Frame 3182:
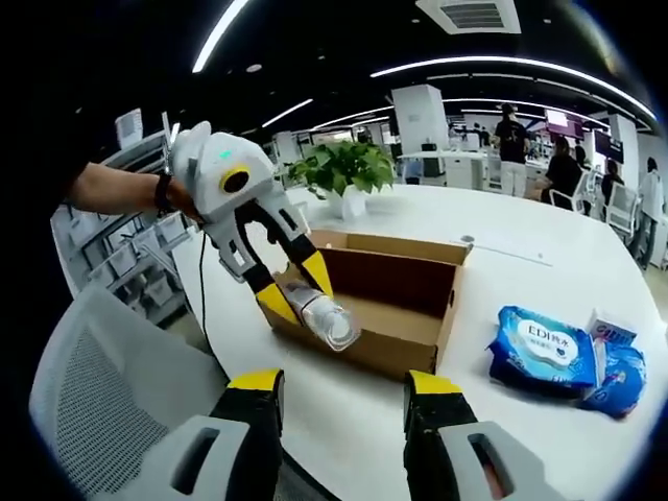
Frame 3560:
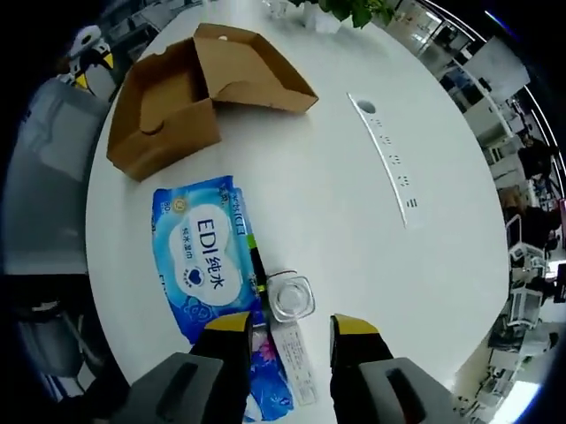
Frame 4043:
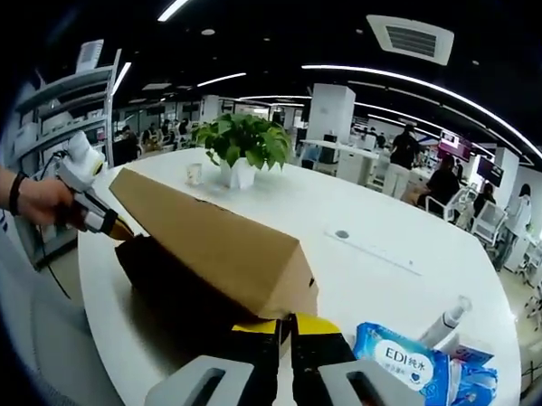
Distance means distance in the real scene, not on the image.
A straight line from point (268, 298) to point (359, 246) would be forty-four centimetres long.
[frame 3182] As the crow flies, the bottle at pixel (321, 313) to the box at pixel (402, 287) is twenty-three centimetres.
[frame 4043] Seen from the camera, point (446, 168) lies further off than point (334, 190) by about eighty-five centimetres.
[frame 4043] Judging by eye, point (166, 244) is eleven centimetres from the camera.
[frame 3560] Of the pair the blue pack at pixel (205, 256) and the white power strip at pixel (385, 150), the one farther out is the white power strip.
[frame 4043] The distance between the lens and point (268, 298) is eight centimetres.
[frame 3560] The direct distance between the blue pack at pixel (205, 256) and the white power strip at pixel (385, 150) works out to thirty-two centimetres.
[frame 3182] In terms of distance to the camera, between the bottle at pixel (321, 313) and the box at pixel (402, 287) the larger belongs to the box.
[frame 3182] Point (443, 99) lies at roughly four hundred twenty-six centimetres from the camera.
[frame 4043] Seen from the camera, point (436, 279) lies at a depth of thirty-two centimetres.
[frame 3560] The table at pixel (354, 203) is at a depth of twenty-six centimetres.
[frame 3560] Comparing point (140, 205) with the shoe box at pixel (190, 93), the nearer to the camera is point (140, 205).
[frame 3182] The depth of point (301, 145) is five hundred thirty-one centimetres.
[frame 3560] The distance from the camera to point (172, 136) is eighteen centimetres.
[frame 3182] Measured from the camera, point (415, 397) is eight centimetres away.
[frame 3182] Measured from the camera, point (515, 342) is twenty centimetres away.
